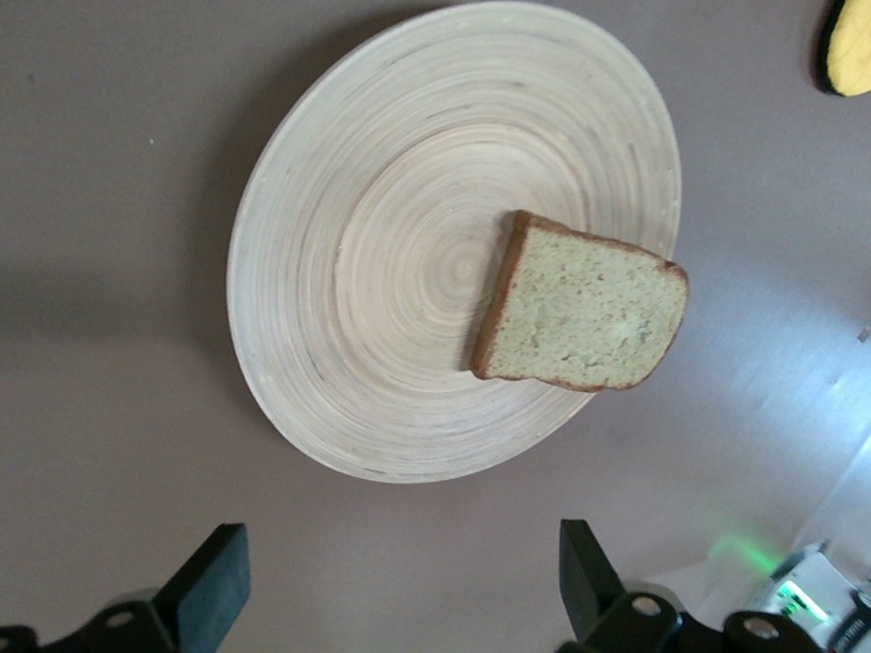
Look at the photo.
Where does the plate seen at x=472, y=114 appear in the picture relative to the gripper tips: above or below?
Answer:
above
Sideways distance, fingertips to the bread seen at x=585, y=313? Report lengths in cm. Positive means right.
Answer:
+11
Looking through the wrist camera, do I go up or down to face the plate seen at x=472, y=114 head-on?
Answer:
up
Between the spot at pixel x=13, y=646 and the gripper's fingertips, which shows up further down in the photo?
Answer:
the spot at pixel x=13, y=646
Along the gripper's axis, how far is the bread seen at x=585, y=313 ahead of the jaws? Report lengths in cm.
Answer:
20
